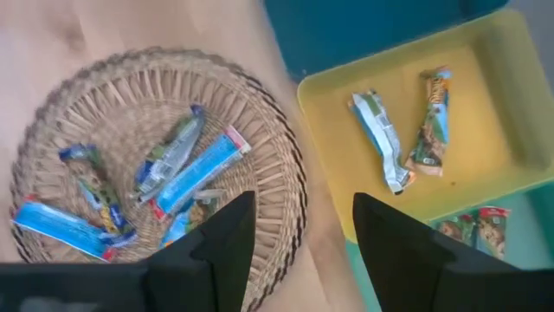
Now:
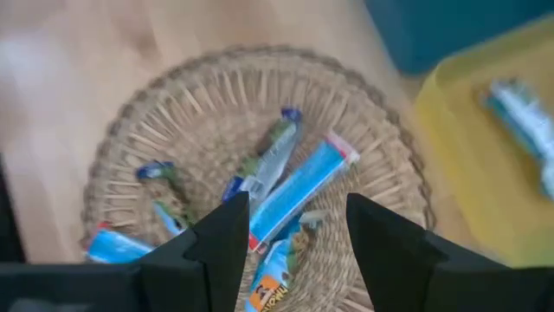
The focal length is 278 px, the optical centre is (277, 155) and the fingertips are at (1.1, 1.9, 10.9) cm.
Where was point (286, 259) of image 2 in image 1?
[184, 228]
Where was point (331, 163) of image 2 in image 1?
[227, 152]
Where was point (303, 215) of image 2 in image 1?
[197, 193]
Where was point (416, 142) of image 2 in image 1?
[297, 138]
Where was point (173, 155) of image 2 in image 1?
[97, 139]
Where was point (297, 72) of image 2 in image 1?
[207, 74]
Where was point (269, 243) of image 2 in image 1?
[174, 214]
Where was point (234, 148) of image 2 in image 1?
[151, 136]
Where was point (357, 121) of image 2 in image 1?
[254, 118]
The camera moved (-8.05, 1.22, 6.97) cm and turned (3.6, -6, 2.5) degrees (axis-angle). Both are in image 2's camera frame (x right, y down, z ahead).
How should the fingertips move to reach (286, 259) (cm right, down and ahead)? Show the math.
Match in image 1: (184, 228)
Lens distortion: small
Without the rotation = (184, 228) rotated by (-3.6, 6, -2.5) degrees = (218, 248)
Shift in x = 218 − 286 = -68 px
Pixels from centre = 218 − 277 = -59 px
Depth = (focal length × move right − pixels from centre × move ahead) / shift = (278 × (-8.05) − (-59) × 6.97) / (-68) = (-2237.9 − (-411.23)) / (-68) = -1826.67 / (-68) = 26.9 cm
Right of the camera = (x − centre x) × depth / focal length = (286 − 277) × 26.9 / 278 = 0.9 cm
Down from the camera = (y − centre y) × depth / focal length = (259 − 155) × 26.9 / 278 = 10.1 cm
Offset = (right, down, depth) − fingertips = (0.9, 10.1, 26.9) − (1.1, 1.9, 10.9) = (-0.2, 8.2, 16.0) cm
Between the fingers? no
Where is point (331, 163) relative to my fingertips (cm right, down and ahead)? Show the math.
Match in image 1: (227, 152)
Lens distortion: small
Without the rotation = (227, 152) rotated by (-3.6, 6, -2.5) degrees = (257, 171)
Shift in x = 257 − 331 = -74 px
Pixels from centre = 257 − 277 = -20 px
Depth = (focal length × move right − pixels from centre × move ahead) / shift = (278 × (-8.05) − (-20) × 6.97) / (-74) = (-2237.9 − (-139.4)) / (-74) = -2098.5 / (-74) = 28.4 cm
Right of the camera = (x − centre x) × depth / focal length = (331 − 277) × 28.4 / 278 = 5.5 cm
Down from the camera = (y − centre y) × depth / focal length = (163 − 155) × 28.4 / 278 = 0.8 cm
Offset = (right, down, depth) − fingertips = (5.5, 0.8, 28.4) − (1.1, 1.9, 10.9) = (4.4, -1.1, 17.5) cm
Between the fingers? no
